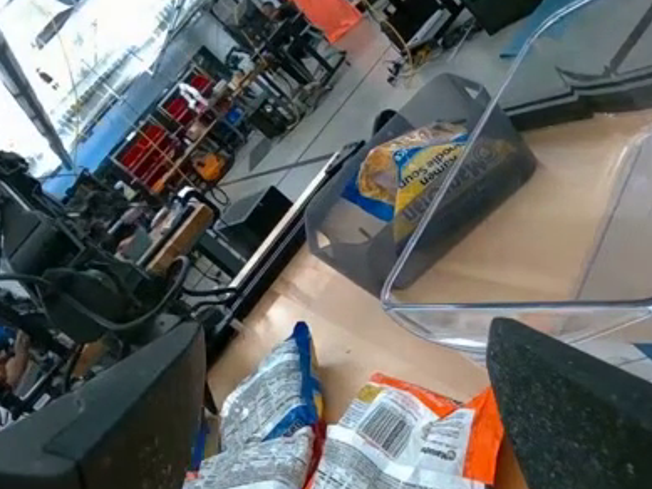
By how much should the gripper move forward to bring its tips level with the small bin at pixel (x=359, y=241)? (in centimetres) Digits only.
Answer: 40
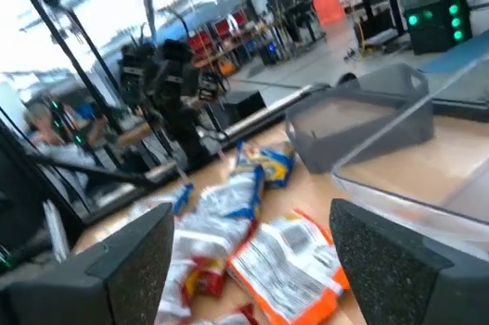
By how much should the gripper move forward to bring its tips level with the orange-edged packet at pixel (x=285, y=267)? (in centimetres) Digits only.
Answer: 15
